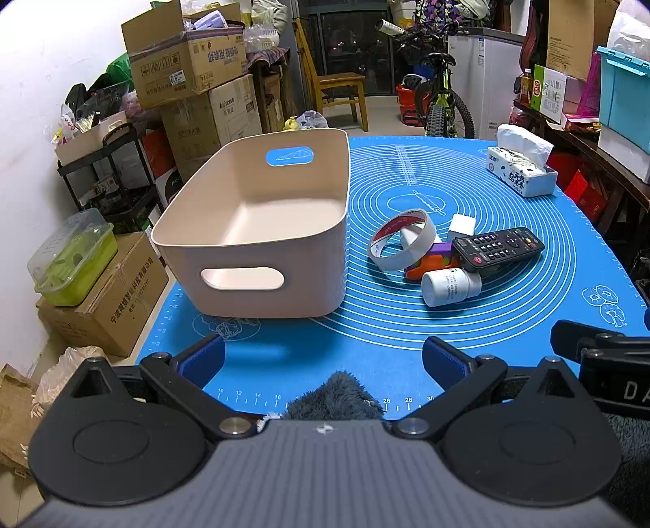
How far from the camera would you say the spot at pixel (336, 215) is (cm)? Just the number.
45.4
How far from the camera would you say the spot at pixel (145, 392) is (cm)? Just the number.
8.2
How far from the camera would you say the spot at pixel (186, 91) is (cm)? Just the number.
78.8
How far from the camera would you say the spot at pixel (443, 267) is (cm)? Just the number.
32.0
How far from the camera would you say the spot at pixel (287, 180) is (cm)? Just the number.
49.4
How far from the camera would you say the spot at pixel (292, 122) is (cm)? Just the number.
173.4
